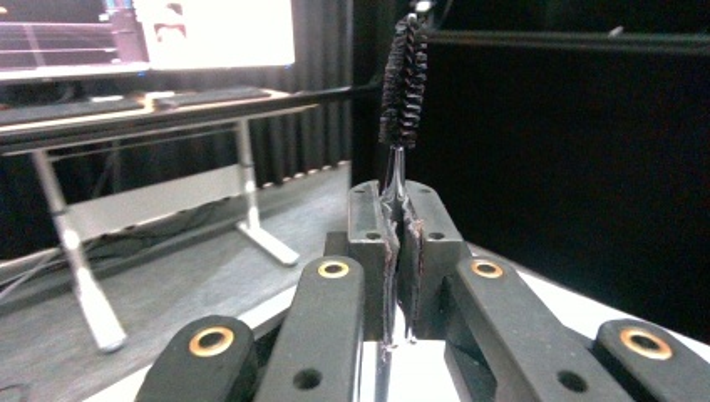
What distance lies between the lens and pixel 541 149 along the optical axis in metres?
1.153

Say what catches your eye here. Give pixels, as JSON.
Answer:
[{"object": "thin brush", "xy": [404, 79]}]

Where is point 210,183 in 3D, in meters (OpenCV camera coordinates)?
(-0.686, -0.085, 1.718)

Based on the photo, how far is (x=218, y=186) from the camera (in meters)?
1.752

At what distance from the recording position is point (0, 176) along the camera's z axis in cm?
153.3

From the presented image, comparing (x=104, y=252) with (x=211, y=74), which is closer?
(x=211, y=74)

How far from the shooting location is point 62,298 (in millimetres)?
1481

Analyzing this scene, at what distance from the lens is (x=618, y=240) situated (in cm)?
105.5

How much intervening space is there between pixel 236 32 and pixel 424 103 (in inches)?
33.38

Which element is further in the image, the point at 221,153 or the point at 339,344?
the point at 221,153

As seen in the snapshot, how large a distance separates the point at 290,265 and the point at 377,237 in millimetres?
1672

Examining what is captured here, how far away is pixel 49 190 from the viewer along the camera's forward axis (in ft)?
4.067

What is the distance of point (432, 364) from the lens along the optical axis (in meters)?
0.438

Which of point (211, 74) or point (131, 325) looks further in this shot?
point (211, 74)

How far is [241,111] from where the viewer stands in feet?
3.644

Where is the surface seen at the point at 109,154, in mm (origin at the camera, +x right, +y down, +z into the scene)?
(-1115, -211, 1640)

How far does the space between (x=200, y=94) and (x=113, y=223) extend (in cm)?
64.6

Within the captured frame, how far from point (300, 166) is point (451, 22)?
1557 mm
